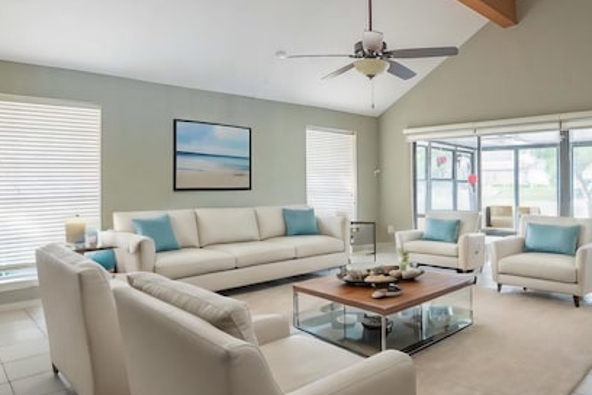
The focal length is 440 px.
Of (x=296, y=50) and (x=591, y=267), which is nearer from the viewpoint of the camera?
(x=591, y=267)

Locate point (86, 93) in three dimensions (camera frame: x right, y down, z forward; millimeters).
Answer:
(-2316, -1159, 4927)

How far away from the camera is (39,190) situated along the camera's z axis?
4676 mm

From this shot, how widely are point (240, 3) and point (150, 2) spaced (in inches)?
34.2

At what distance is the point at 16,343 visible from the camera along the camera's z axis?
360 cm

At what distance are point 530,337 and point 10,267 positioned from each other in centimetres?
481

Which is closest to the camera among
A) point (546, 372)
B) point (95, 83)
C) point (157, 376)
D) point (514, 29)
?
point (157, 376)

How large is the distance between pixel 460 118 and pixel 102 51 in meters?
5.06

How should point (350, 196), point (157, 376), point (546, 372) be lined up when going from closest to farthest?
point (157, 376), point (546, 372), point (350, 196)

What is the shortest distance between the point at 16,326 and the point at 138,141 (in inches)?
89.6

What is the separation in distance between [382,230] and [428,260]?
2391 millimetres

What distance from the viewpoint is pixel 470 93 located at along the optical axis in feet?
21.5

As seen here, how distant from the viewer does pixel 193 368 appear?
129 centimetres

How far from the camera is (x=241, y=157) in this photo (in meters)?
6.21

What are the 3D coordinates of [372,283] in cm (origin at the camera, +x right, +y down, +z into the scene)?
(61, 68, 351)

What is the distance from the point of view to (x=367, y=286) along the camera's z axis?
351 centimetres

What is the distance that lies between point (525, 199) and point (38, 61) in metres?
6.52

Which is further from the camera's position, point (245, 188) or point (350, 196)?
point (350, 196)

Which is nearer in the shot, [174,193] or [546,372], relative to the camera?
[546,372]

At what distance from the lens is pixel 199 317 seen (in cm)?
150

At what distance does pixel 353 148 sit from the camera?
7.71m

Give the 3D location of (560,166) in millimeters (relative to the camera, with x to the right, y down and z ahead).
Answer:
(3630, -433, 5816)

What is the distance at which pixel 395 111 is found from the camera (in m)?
7.71
